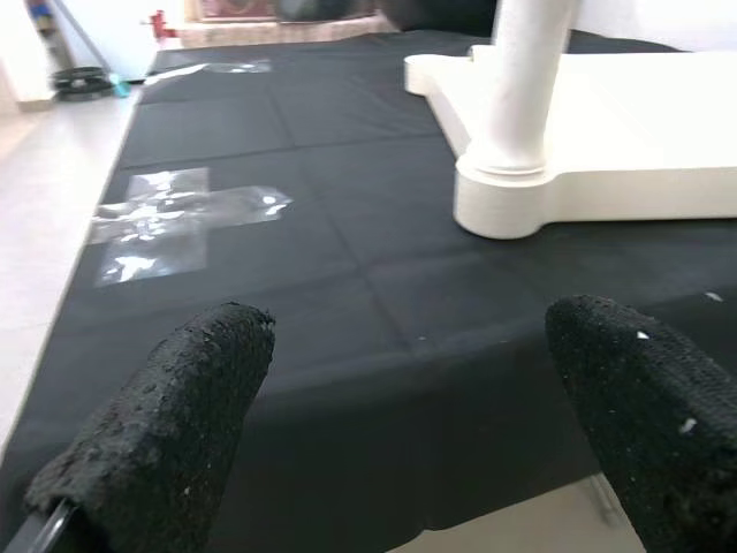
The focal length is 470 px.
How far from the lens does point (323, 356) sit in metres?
0.176

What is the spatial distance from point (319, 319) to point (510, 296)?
8.3 centimetres

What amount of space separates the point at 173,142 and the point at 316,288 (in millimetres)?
234

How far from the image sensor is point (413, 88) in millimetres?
466

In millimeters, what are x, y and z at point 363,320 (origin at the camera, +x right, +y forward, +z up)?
(-3, 193, -18)

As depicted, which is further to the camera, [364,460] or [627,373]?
[364,460]

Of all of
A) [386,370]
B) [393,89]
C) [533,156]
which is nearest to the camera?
[386,370]

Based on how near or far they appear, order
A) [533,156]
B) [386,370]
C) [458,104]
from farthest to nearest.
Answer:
[458,104] > [533,156] > [386,370]

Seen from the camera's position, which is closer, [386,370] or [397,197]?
[386,370]

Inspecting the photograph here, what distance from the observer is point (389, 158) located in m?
0.338

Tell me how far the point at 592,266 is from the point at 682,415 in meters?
0.175

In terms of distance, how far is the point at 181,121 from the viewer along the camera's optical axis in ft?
1.346

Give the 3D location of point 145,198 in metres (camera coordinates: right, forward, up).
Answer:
(-0.140, 0.289, 0.049)

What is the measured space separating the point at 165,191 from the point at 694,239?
12.03 inches

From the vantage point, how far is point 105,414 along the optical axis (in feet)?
0.195

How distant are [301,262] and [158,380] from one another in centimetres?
16.8

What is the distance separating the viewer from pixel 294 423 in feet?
0.541

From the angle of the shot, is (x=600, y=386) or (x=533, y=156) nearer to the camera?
(x=600, y=386)

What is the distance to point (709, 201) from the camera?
0.815 feet

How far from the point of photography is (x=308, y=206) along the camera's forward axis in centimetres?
27.8

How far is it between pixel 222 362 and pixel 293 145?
310mm

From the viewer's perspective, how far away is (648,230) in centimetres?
24.8

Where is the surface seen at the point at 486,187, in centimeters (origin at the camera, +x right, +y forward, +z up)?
(5.7, 23.0, 4.4)
